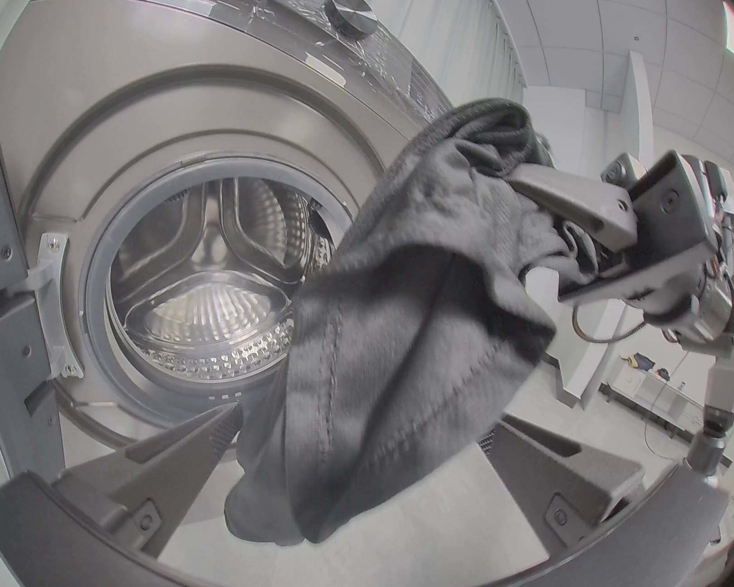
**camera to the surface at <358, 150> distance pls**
241 millimeters.

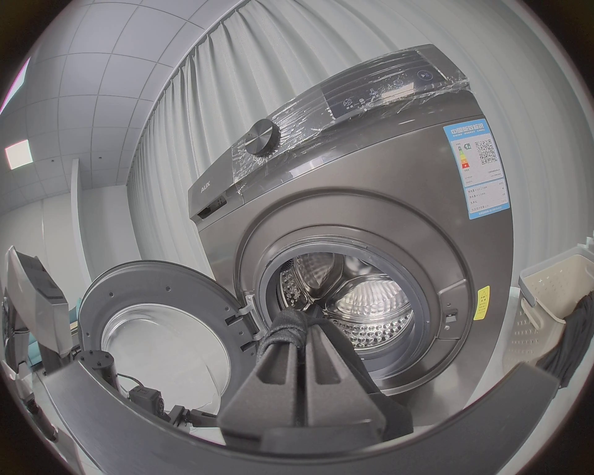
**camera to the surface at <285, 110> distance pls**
206 millimeters.

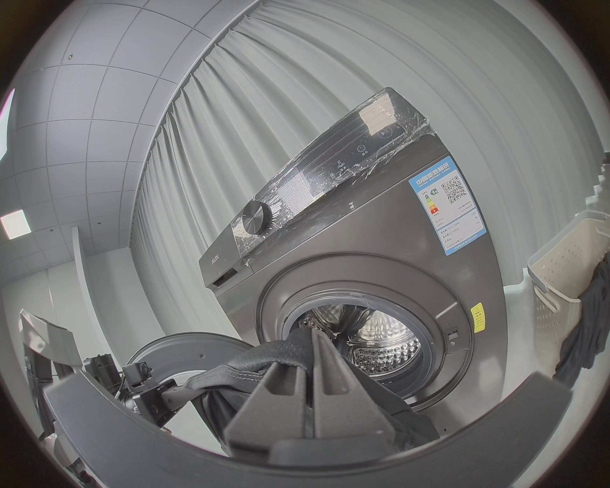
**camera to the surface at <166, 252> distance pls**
1577 millimeters.

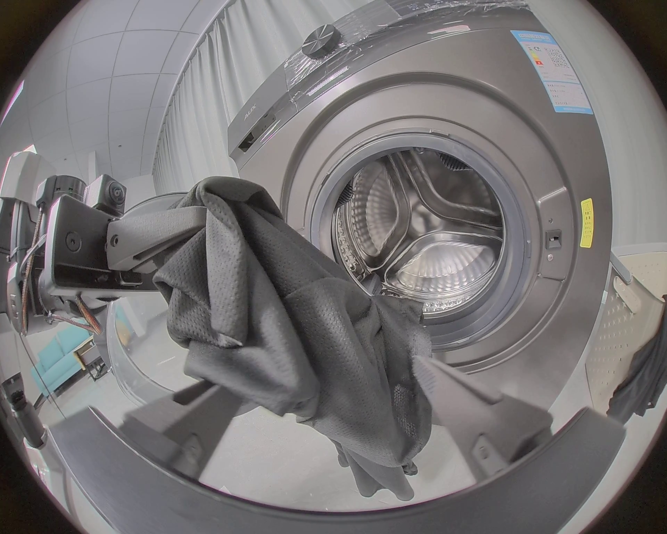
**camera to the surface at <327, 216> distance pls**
303 millimeters.

